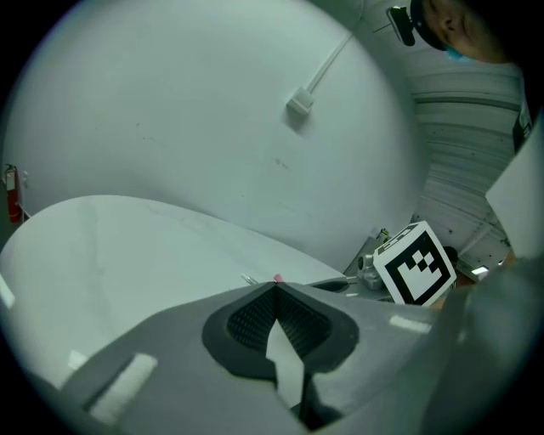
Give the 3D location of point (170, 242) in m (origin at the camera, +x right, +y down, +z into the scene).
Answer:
(-0.237, 0.054, 0.245)

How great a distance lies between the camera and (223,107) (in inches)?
13.63

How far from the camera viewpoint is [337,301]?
68 millimetres

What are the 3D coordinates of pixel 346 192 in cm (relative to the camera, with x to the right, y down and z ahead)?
(40.5, -15.0, 65.3)

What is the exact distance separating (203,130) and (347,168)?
2.214 ft

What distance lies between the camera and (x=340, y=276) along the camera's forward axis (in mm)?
587

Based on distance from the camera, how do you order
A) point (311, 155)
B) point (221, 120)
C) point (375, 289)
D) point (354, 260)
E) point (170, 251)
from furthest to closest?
point (354, 260), point (311, 155), point (221, 120), point (170, 251), point (375, 289)

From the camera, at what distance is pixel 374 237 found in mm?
945

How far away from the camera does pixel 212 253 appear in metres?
0.296

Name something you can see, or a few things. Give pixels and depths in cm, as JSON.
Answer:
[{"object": "brush", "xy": [279, 278], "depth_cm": 33.2}]

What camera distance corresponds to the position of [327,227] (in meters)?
0.703

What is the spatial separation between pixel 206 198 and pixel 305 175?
42.3 centimetres

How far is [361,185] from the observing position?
2.214 feet

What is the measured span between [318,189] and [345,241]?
1.556 feet

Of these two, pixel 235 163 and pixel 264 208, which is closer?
pixel 235 163

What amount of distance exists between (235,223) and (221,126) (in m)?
0.378

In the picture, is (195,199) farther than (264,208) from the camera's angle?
No

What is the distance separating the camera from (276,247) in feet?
1.741
